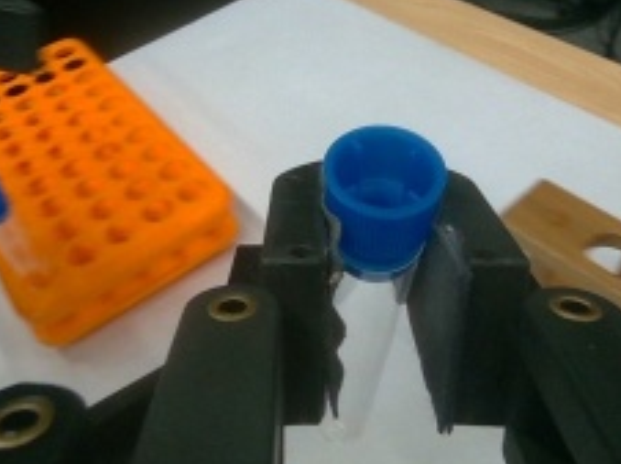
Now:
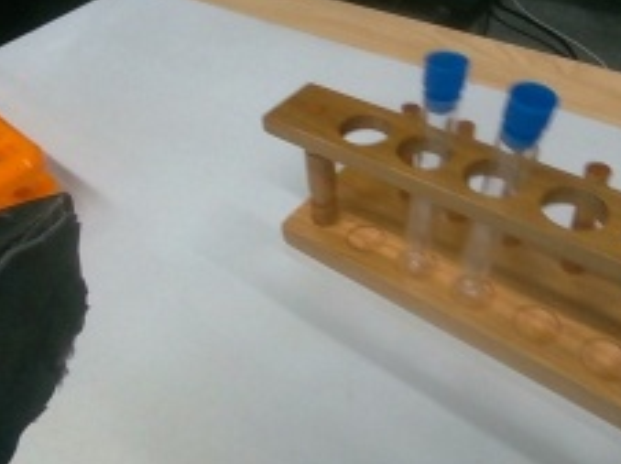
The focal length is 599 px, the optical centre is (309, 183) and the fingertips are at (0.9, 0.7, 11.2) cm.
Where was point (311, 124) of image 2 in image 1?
[553, 238]
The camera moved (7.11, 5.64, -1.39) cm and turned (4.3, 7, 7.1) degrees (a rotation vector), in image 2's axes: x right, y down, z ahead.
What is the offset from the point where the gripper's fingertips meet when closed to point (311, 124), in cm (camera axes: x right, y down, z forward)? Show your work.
In image 1: (553, 238)
Lens distortion: small
Corrected for the turn = (553, 238) rotated by (-4.3, -7, -7.1) degrees = (480, 255)
Parallax in x = 480 − 311 = 169 px
Pixels from centre = 480 − 309 = 171 px
Depth = (focal length × move right − pixels from centre × move ahead) / parallax = (599 × 7.11 − 171 × (-1.39)) / 169 = (4258.89 − (-237.69)) / 169 = 4496.58 / 169 = 26.6 cm
Right of the camera = (x − centre x) × depth / focal length = (311 − 309) × 26.6 / 599 = 0.1 cm
Down from the camera = (y − centre y) × depth / focal length = (124 − 183) × 26.6 / 599 = -2.6 cm
Offset = (right, down, depth) − fingertips = (0.1, -2.6, 26.6) − (0.9, 0.7, 11.2) = (-0.8, -3.3, 15.4) cm
Between the fingers? no
